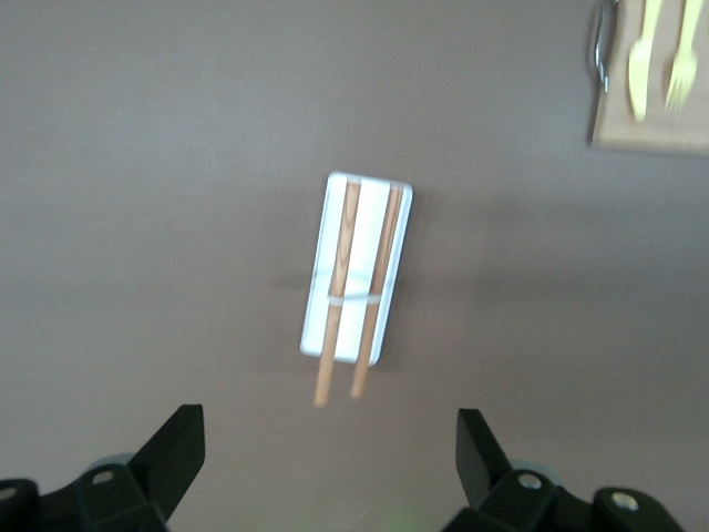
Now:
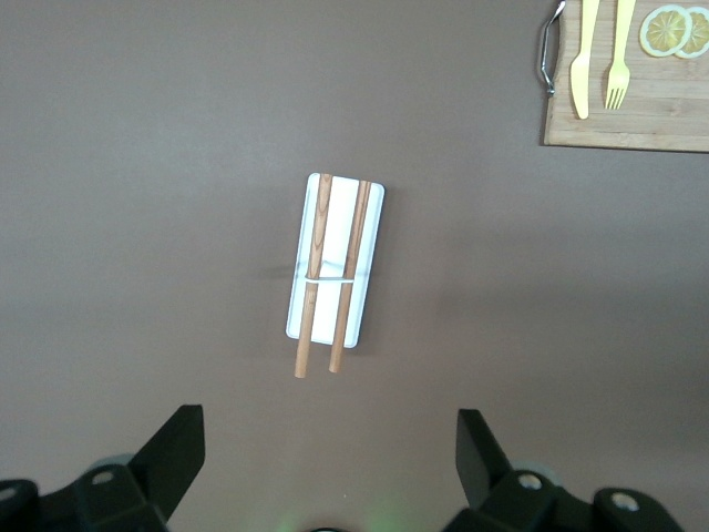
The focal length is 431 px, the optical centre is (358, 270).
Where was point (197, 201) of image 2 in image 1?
[204, 202]
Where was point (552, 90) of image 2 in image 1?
[605, 82]
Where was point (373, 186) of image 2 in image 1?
[404, 193]
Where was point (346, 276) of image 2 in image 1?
[372, 292]
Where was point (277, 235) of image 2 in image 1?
[293, 241]
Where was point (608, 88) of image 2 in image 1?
[671, 78]
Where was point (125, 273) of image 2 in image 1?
[126, 280]
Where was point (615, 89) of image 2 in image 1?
[679, 80]
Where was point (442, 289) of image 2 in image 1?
[473, 301]
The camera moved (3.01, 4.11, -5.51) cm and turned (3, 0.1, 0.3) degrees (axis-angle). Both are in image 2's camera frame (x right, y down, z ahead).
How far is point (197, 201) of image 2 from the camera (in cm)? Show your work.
Same point in image 1: (204, 202)
Lens distortion: small
Corrected for the turn = (204, 202) rotated by (-3, -0.1, -0.3) degrees = (204, 226)
Disparity in y = 226 - 201 = 25 px
Pixels from centre = 226 - 270 = -44 px
Depth = (focal length * move down - pixels from centre * move ahead) / disparity = (431 * 4.11 - (-44) * (-5.51)) / 25 = (1771.41 - 242.44) / 25 = 1528.97 / 25 = 61.2 cm
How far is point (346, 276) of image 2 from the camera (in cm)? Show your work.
Same point in image 1: (372, 292)
Lens distortion: small
Corrected for the turn = (372, 292) rotated by (-3, -0.1, -0.3) degrees = (371, 315)
Disparity in y = 315 - 276 = 39 px
Pixels from centre = 315 - 270 = 45 px
Depth = (focal length * move down - pixels from centre * move ahead) / disparity = (431 * 4.11 - 45 * (-5.51)) / 39 = (1771.41 - (-247.95)) / 39 = 2019.36 / 39 = 51.8 cm
